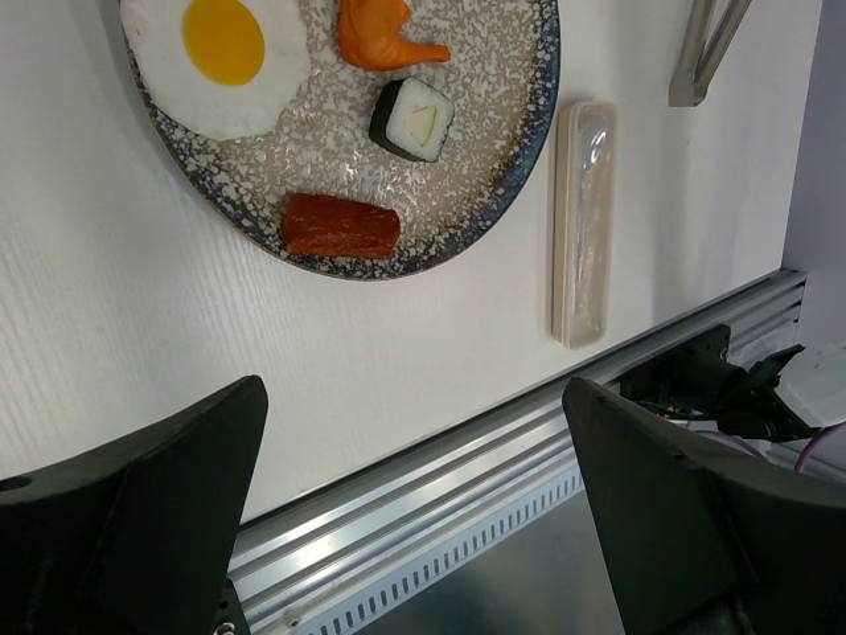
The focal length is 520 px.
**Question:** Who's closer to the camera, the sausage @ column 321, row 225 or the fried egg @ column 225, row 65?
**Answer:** fried egg

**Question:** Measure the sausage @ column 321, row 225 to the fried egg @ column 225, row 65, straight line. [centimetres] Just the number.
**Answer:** 9.2

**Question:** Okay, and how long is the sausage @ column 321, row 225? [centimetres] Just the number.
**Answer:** 7.1

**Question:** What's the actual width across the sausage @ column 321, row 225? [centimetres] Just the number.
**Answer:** 3.3

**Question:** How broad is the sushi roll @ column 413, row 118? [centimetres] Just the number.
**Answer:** 4.5

